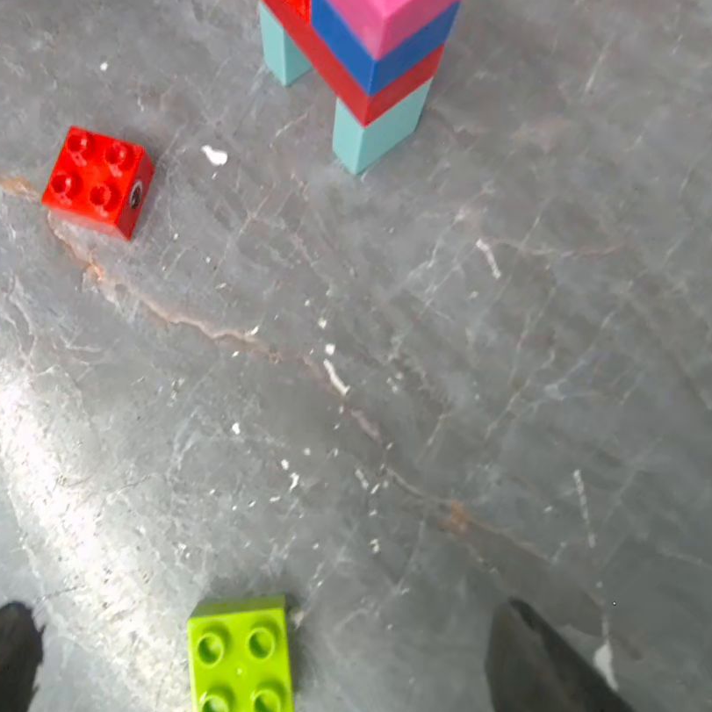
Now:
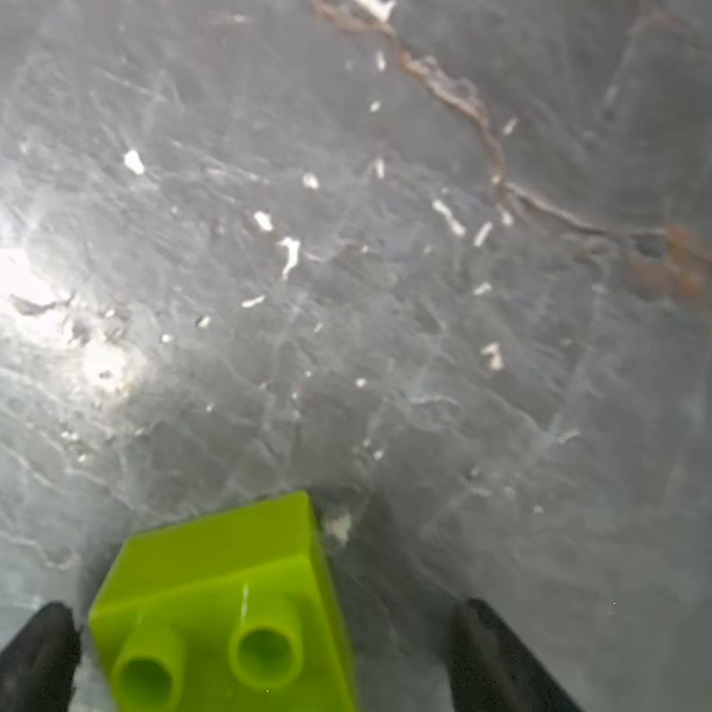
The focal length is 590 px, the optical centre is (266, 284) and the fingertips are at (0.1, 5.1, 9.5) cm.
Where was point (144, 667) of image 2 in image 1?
[207, 644]
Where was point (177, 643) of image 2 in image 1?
[223, 635]
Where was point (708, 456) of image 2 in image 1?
[466, 614]
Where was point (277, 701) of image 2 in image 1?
[260, 669]
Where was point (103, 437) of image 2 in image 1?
[197, 550]
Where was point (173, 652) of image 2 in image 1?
[222, 637]
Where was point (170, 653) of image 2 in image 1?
[221, 637]
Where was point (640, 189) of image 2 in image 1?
[440, 482]
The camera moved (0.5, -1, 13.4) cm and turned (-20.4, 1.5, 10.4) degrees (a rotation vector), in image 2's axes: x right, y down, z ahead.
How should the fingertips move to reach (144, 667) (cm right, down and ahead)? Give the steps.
Same point in image 1: (207, 644)
Lens distortion: small, but non-square pixels can throw off triangulation
Depth by eye ≈ 8.0 cm
Right of the camera ≈ -1.7 cm
Down from the camera ≈ 4.8 cm
Offset = (right, down, depth) - fingertips = (-1.7, 4.8, 8.0) - (0.1, 5.1, 9.5) = (-1.8, -0.3, -1.5) cm
Between the fingers? yes
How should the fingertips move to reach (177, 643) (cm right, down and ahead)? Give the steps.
Same point in image 1: (223, 635)
Lens distortion: small, but non-square pixels can throw off triangulation
Depth by eye ≈ 7.9 cm
Right of the camera ≈ -1.2 cm
Down from the camera ≈ 4.5 cm
Offset = (right, down, depth) - fingertips = (-1.2, 4.5, 7.9) - (0.1, 5.1, 9.5) = (-1.3, -0.6, -1.6) cm
Between the fingers? maybe
